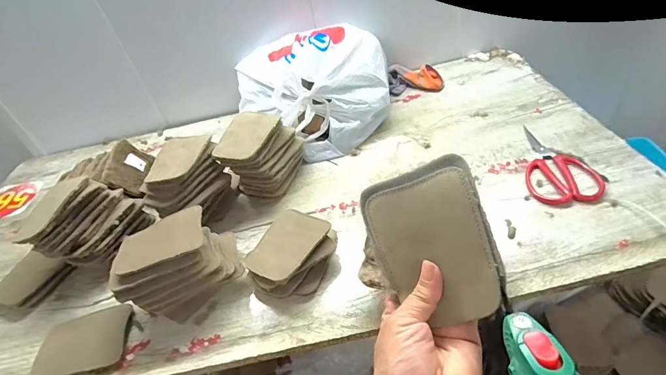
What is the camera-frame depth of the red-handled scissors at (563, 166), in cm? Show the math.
Edges: (523, 130), (607, 181)
Real span parallel to the image plane ~ 15.5 cm
Span in pixels = sqrt((607 - 523)**2 + (181 - 130)**2) = 98 px
Focal length ~ 370 px
Distance = focal length * real span / span in pixels = 370 * 15.5 / 98 = 58.5 cm
